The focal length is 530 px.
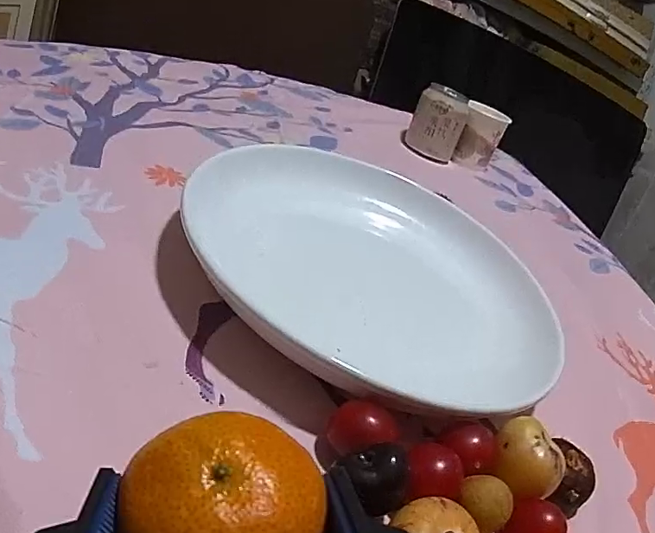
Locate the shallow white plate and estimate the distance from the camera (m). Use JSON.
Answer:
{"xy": [530, 311], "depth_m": 0.360}

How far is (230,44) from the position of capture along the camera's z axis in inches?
52.52

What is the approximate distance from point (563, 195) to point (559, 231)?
1.210 m

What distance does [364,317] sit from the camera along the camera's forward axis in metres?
0.307

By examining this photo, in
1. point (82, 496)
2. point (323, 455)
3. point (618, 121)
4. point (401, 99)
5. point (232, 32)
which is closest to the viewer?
point (82, 496)

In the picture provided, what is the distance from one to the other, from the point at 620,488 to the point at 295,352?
0.230 m

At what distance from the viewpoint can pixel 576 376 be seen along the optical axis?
1.201 feet

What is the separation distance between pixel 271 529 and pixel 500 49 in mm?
1562

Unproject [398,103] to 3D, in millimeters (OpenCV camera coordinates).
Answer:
(209, -453, 1429)

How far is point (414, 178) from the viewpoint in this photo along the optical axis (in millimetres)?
581

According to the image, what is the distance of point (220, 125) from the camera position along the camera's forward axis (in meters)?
0.512

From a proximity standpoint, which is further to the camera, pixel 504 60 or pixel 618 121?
pixel 618 121

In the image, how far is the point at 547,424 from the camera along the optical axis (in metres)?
0.303

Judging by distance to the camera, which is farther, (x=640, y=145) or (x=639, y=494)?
(x=640, y=145)

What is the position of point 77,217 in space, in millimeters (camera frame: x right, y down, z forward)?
(-150, -34, 299)

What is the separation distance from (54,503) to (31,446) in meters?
0.026

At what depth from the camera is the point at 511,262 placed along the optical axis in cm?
39.6

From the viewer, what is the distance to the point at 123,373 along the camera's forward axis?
0.706 feet
